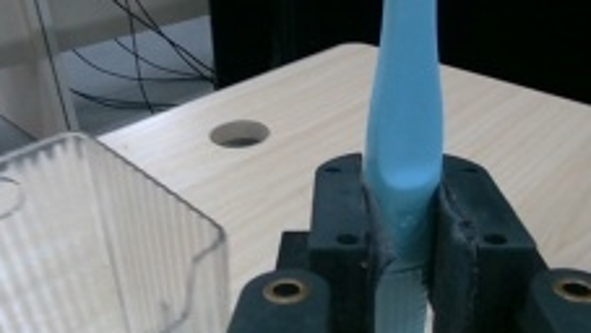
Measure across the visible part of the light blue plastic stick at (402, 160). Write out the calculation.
True span ≈ 1.2 cm
Edge pixels: (365, 160), (440, 162)
Apparent span = sqrt((440 - 365)^2 + (162 - 160)^2) = 75 px
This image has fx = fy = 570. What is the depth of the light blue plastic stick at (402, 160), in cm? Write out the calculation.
Depth = focal length * true span / apparent span = 570 * 1.2 / 75 = 9.1 cm
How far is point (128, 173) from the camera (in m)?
0.211
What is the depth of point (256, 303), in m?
0.068
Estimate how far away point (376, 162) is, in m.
0.086
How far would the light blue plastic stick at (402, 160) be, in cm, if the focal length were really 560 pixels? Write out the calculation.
Depth = focal length * true span / apparent span = 560 * 1.2 / 75 = 9.0 cm
